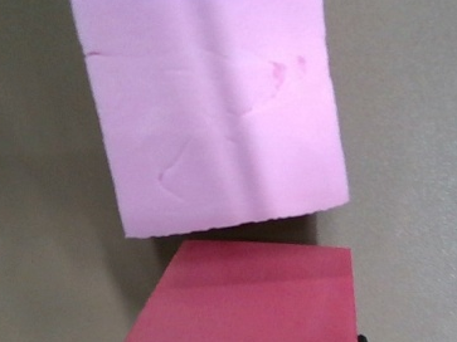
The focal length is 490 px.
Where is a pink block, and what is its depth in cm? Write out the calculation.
Location: (205, 59)
Edge pixels: (99, 114), (330, 82)
Size in the image = sqrt((330 - 99)**2 + (114 - 82)**2) = 233 px
Real size ~ 5.8 cm
Depth = focal length * real size / size in the image = 490 * 5.8 / 233 = 12.2 cm
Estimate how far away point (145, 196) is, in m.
0.127
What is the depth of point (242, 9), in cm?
11.8
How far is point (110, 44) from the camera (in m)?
0.118
